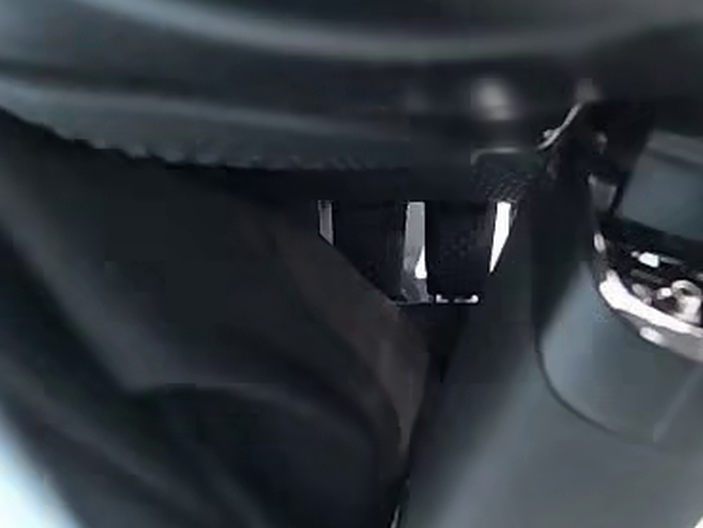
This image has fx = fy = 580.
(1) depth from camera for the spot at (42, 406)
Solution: That's 8.3 cm.
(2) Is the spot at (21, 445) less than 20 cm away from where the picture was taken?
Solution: Yep.
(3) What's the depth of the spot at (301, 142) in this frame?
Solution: I'd say 6.4 cm.
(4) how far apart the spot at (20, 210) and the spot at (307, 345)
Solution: ~3.6 cm
